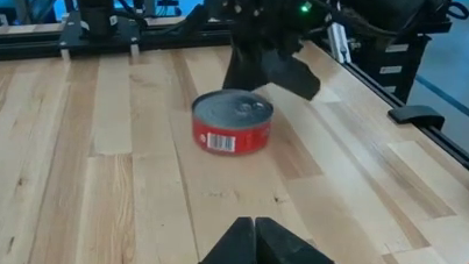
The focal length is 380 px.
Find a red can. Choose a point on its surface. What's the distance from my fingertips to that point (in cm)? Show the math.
Where the fingertips would meet: pixel (257, 233), depth ~ 11.0 cm
Red can: pixel (232, 112), depth ~ 37.9 cm
Forward = object depth - fingertip depth = 37.9 - 11.0 = 26.9 cm
Right of the fingertips ~ 0.0 cm
Down from the fingertips ~ -7.5 cm
Straight-line distance = sqrt(forward**2 + right**2 + down**2) = sqrt(26.9**2 + 0.0**2 + (-7.5)**2) = 27.9 cm
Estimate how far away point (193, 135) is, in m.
0.400
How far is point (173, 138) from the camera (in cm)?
40.6
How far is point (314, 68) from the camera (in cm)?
56.4
